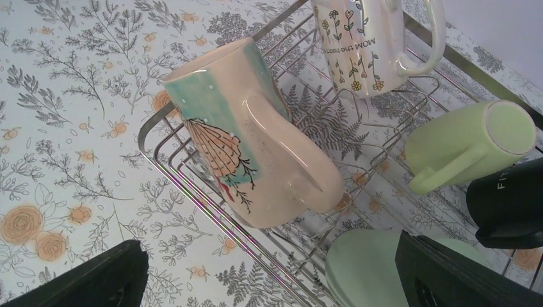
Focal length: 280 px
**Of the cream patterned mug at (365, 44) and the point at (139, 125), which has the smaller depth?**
The cream patterned mug at (365, 44).

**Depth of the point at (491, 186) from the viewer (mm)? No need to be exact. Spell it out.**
Three hundred nine millimetres.

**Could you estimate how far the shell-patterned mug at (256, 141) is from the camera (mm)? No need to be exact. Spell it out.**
One hundred ninety-six millimetres.

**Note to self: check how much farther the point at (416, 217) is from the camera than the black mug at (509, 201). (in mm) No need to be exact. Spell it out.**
Sixty-eight millimetres.

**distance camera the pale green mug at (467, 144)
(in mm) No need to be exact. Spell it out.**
Two hundred sixty-three millimetres.

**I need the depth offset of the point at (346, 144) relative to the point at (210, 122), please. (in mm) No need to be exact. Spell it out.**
One hundred eighty-three millimetres.

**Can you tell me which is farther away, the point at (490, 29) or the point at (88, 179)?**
The point at (490, 29).

